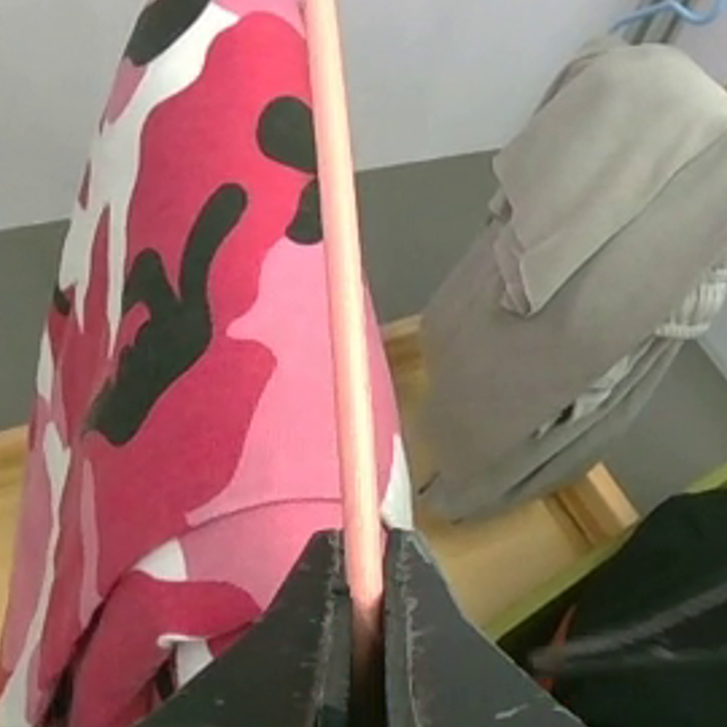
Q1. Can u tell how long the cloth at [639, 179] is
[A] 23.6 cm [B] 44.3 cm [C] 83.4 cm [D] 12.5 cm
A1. [A] 23.6 cm

